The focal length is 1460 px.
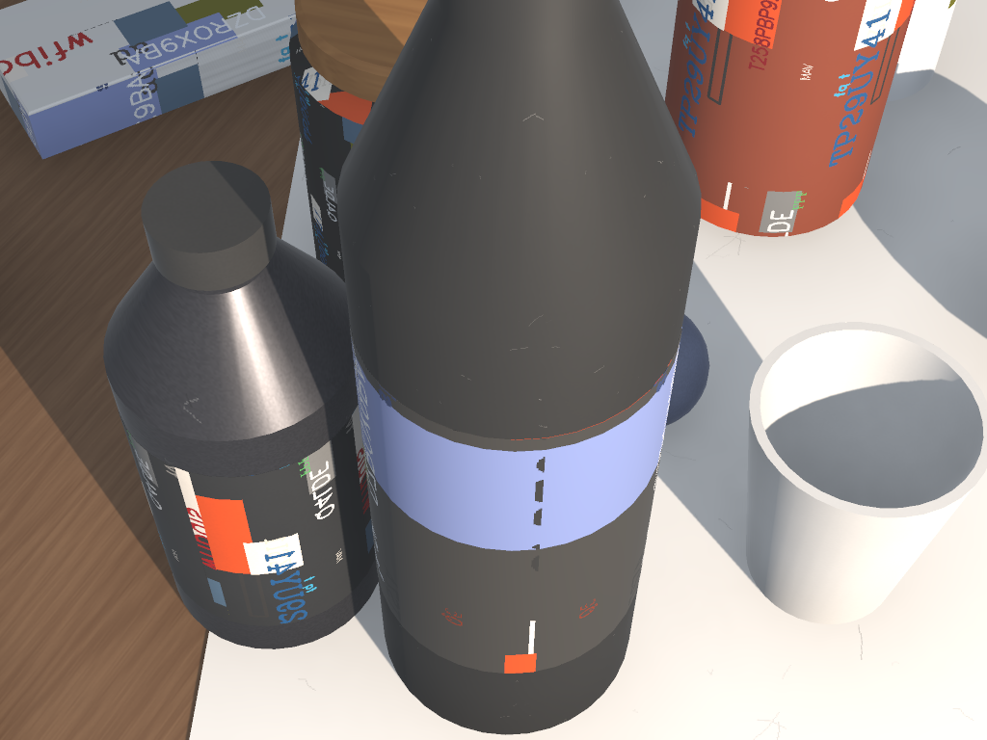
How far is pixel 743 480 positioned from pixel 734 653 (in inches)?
2.52

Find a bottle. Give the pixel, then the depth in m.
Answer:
(244, 413), 0.357 m

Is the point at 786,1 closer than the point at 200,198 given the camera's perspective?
No

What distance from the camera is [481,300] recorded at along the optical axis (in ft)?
0.917

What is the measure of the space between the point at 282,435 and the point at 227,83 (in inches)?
10.87

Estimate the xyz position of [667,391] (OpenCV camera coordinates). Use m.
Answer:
(0.040, 0.005, 0.335)

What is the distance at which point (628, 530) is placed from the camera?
36.4cm

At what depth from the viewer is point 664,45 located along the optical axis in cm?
62.0

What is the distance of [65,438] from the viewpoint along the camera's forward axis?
0.494 m

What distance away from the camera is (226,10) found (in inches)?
23.37

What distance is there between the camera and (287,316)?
0.356 meters

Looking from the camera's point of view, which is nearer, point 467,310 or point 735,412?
point 467,310

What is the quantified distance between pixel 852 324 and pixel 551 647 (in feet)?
0.425

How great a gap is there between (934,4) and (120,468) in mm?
350

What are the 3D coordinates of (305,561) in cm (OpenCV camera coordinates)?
(-5.3, 5.4, 41.1)

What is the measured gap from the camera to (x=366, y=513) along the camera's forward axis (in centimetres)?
42.4

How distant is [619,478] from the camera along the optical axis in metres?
0.337

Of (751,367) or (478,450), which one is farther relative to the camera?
(751,367)
